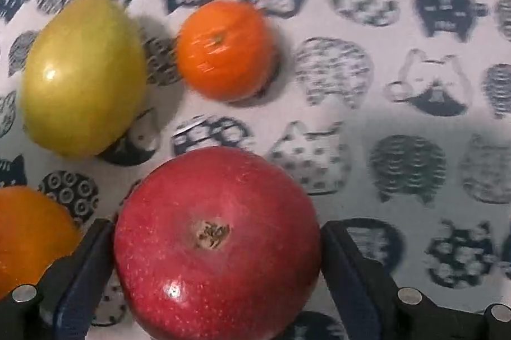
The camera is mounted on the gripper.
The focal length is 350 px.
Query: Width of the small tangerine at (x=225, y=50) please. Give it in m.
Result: 0.047 meters.
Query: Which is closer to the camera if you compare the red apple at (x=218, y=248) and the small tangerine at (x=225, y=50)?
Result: The red apple.
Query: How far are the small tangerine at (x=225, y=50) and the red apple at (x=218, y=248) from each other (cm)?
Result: 8.4 centimeters.
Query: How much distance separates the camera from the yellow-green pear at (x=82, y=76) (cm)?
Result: 13.7 centimeters.
